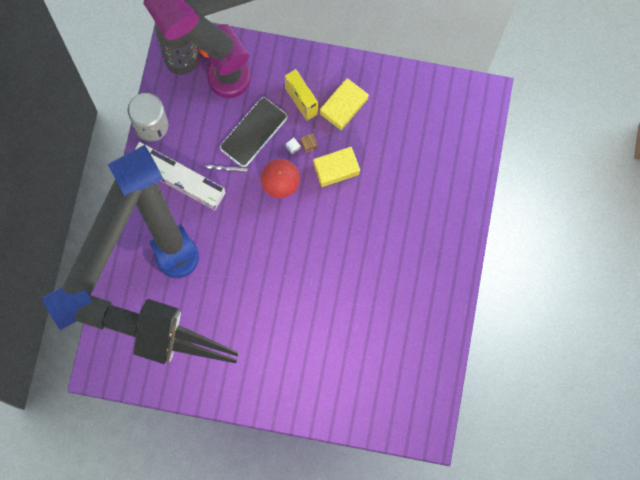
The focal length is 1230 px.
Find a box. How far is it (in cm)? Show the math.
Pixel: (301, 94)
Opposite edges: (287, 74), (315, 115)
Apparent size = √((315 - 287)² + (115 - 74)²) = 50 px
Real size ≈ 10.8 cm
Distance from the camera = focal length · real size / apparent size = 1230 · 10.8 / 50 = 265.7 cm
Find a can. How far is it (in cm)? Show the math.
Pixel: (148, 117)
Opposite edges: (132, 123), (163, 110)
Apparent size = √((163 - 132)² + (123 - 110)²) = 34 px
Real size ≈ 7.0 cm
Distance from the camera = focal length · real size / apparent size = 1230 · 7.0 / 34 = 253.2 cm
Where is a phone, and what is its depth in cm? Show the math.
Pixel: (253, 132)
Opposite edges: (231, 158), (275, 106)
Apparent size = √((275 - 231)² + (158 - 106)²) = 68 px
Real size ≈ 15.0 cm
Distance from the camera = focal length · real size / apparent size = 1230 · 15.0 / 68 = 271.3 cm
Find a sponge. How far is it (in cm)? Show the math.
Pixel: (336, 167)
Opposite edges: (317, 173), (356, 160)
Apparent size = √((356 - 317)² + (173 - 160)²) = 41 px
Real size ≈ 8.7 cm
Distance from the camera = focal length · real size / apparent size = 1230 · 8.7 / 41 = 261.0 cm
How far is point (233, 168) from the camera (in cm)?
262.6
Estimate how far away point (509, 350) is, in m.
3.40
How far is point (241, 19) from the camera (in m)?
3.53
